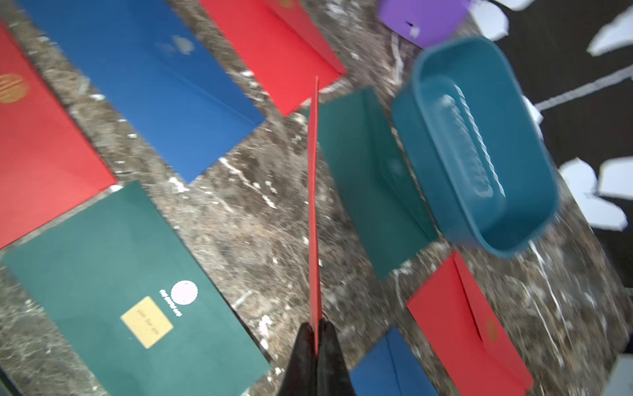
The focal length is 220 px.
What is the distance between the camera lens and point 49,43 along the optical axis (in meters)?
0.208

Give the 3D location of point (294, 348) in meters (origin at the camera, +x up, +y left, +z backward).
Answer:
(-0.046, 0.006, -0.075)

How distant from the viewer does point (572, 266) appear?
0.384 meters

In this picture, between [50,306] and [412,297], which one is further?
[412,297]

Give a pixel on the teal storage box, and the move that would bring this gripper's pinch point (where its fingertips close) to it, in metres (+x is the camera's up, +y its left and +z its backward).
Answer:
[410,137], offset (0.128, -0.122, -0.184)

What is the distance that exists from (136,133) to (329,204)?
0.698ft

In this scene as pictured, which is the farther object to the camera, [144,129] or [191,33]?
[191,33]

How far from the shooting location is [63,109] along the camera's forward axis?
20.6 cm

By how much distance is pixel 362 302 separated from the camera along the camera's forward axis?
0.268 metres

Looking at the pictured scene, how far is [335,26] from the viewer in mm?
302

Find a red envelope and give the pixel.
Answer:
(314, 192)

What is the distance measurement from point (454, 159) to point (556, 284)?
0.271 metres

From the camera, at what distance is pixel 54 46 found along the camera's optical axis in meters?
0.209

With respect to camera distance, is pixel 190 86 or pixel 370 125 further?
pixel 370 125

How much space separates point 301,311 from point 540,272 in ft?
1.316

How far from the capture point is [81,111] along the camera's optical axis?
0.210 meters

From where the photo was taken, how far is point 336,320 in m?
0.257

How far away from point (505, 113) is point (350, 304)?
323 mm

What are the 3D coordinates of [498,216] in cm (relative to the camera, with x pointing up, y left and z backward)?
(-1.8, -28.1, -33.5)
